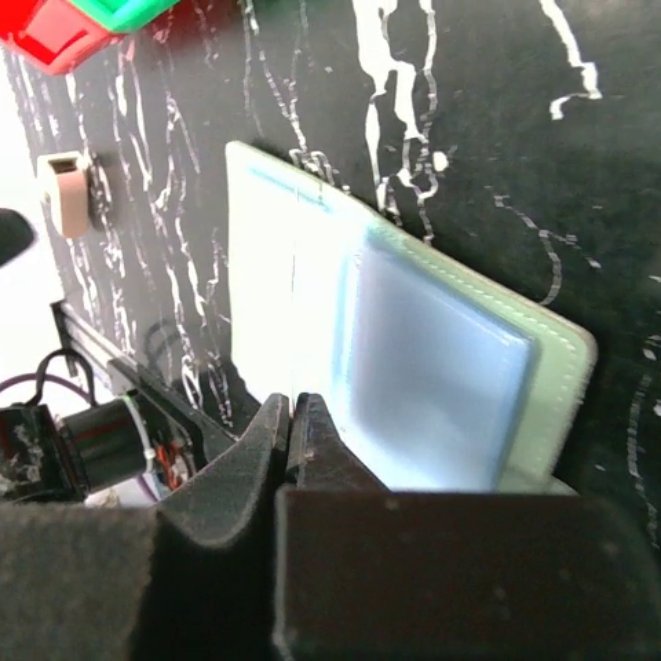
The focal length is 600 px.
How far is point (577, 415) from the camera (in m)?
0.14
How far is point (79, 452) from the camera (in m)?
0.42
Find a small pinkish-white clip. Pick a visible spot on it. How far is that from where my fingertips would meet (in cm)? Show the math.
Where the fingertips would meet: pixel (293, 407), depth ≈ 14.9 cm
Small pinkish-white clip: pixel (62, 168), depth ≈ 43.3 cm
Forward = object depth - fingertip depth = 43.3 - 14.9 = 28.4 cm
Right of the fingertips ≈ -18.3 cm
Down from the fingertips ≈ -14.0 cm
Total distance = √(forward² + right² + down²) = √(28.4² + (-18.3)² + (-14.0)²) = 36.6 cm
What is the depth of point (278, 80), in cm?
19.7
